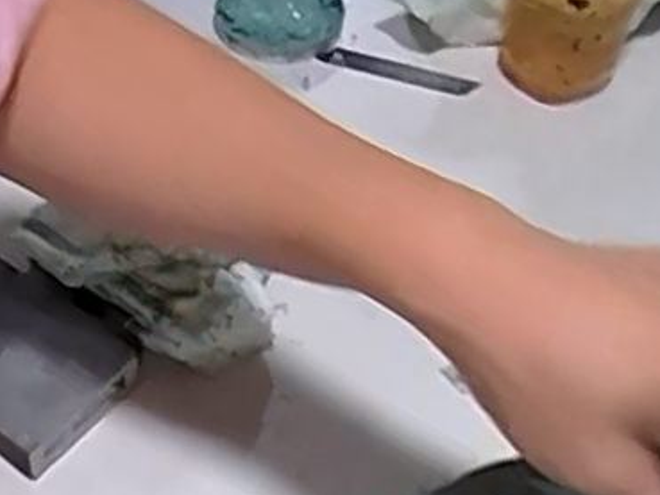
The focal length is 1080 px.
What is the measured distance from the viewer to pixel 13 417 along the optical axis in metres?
0.472

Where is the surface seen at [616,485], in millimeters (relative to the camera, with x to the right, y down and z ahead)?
(79, 66, 301)

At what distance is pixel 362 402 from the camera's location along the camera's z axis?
0.523m

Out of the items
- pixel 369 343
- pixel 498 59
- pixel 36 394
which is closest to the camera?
pixel 36 394

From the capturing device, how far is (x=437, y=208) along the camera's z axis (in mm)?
335

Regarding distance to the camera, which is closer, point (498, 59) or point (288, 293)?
point (288, 293)

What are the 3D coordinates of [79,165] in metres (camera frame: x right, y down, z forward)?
(-0.087, -0.029, 0.370)

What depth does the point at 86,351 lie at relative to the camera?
1.632 ft

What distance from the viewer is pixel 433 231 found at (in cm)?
32.7

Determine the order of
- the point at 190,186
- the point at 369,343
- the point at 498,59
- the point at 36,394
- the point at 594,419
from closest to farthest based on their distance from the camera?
the point at 594,419
the point at 190,186
the point at 36,394
the point at 369,343
the point at 498,59

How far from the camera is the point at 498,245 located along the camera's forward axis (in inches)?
12.74

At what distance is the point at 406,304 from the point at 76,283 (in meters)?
0.246

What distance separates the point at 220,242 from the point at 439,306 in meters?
0.083

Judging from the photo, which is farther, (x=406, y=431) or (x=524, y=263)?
(x=406, y=431)

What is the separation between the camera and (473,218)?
0.332m

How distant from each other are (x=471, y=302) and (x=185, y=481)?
22.0cm

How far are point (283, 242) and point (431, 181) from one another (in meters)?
0.052

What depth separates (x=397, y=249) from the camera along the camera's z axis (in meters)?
0.325

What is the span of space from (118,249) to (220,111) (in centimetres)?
17.6

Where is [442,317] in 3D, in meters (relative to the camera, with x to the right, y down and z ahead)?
(0.033, 0.020, 0.316)

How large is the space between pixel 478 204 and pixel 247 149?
0.252 ft

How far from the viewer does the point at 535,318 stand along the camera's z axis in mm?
303

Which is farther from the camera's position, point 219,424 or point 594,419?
point 219,424
